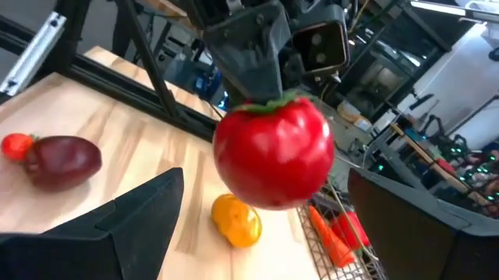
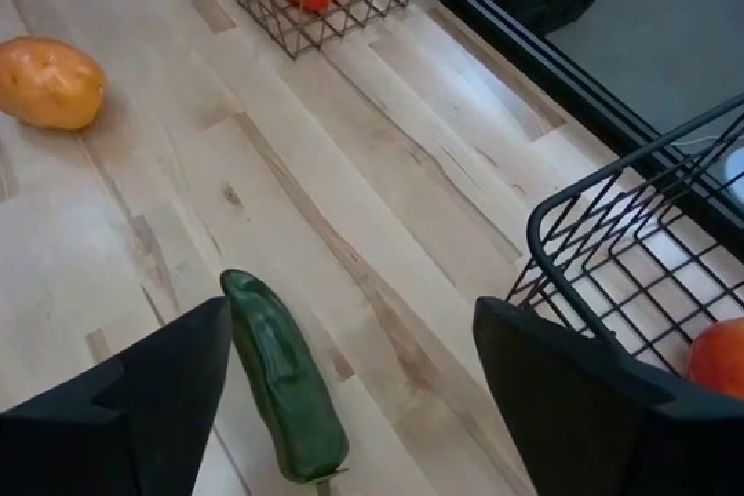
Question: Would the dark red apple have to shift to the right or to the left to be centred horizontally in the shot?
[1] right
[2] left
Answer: 2

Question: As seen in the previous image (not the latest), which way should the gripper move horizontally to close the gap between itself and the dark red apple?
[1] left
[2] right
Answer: 1

